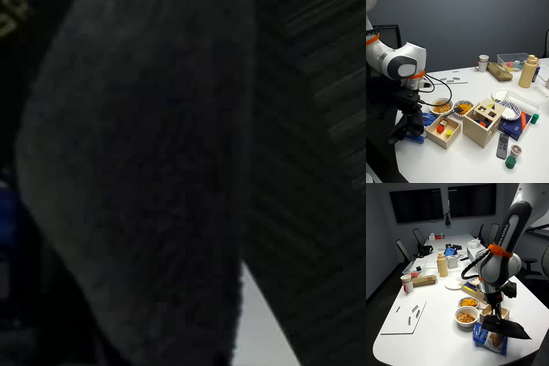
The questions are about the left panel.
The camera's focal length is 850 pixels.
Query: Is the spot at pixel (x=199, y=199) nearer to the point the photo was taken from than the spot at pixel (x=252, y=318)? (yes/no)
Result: Yes.
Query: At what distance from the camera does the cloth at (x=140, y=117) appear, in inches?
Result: 5.2
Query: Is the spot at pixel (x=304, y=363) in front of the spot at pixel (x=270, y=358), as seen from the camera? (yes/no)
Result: No.
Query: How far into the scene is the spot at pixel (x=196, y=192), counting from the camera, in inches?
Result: 5.3
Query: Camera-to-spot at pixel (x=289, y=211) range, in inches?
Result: 47.6
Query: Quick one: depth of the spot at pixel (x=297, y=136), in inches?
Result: 47.7
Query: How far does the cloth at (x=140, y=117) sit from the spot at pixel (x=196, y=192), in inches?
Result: 0.6
